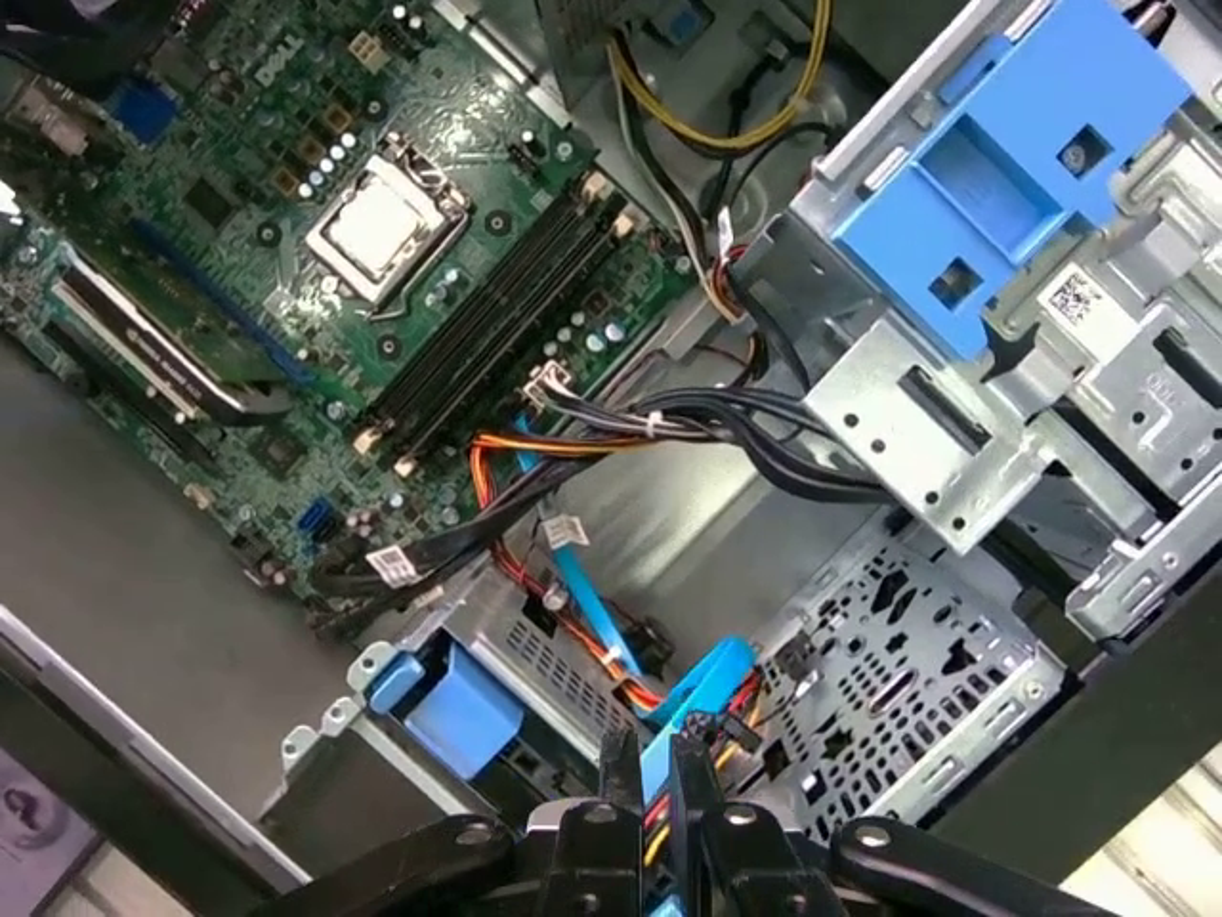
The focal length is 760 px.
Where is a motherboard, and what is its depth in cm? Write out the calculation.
Location: (302, 256)
Edge pixels: (118, 430), (489, 56)
Size in the image = √((489 − 118)² + (430 − 56)²) = 527 px
Real size ≈ 24.4 cm
Depth = focal length × real size ÷ size in the image = 760 × 24.4 ÷ 527 = 35.2 cm
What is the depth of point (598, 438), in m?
0.29
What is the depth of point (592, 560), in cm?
36.9
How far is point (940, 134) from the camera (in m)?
0.18
